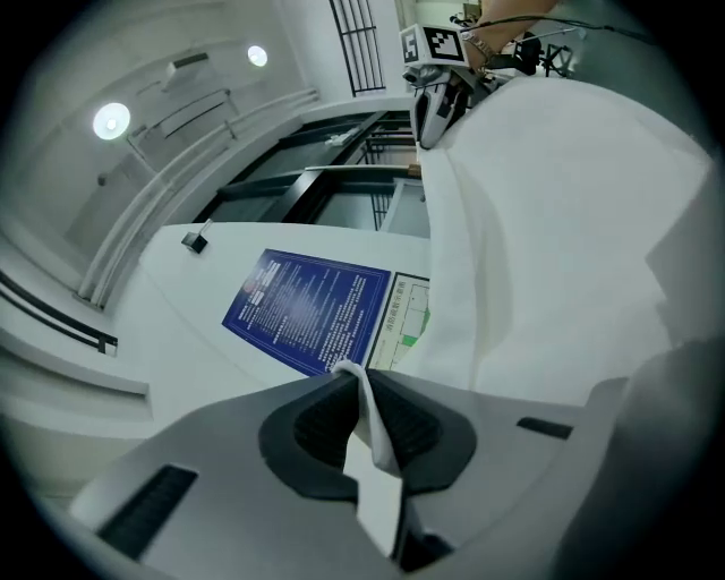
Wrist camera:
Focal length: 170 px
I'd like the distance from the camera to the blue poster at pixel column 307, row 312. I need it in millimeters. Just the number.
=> 422
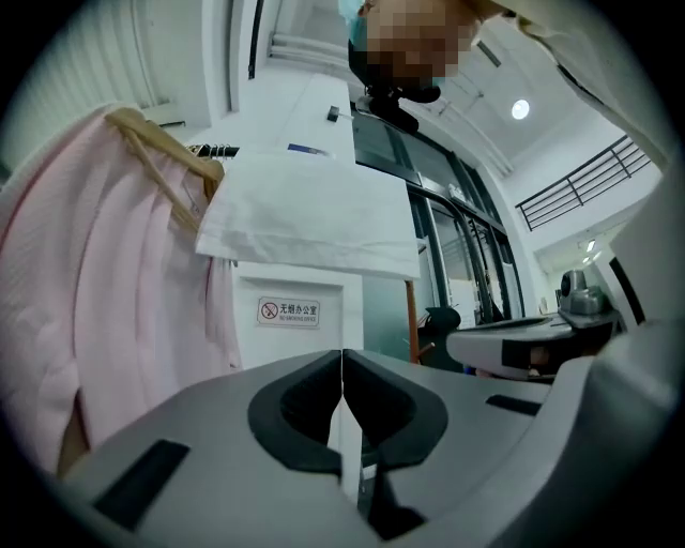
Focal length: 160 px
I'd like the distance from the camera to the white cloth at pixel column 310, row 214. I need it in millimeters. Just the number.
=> 276
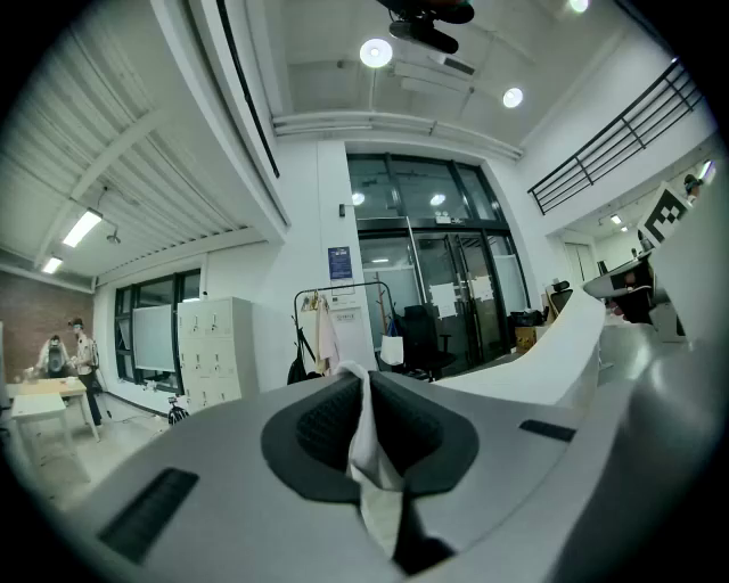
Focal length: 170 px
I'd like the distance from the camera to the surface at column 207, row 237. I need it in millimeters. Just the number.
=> 2135
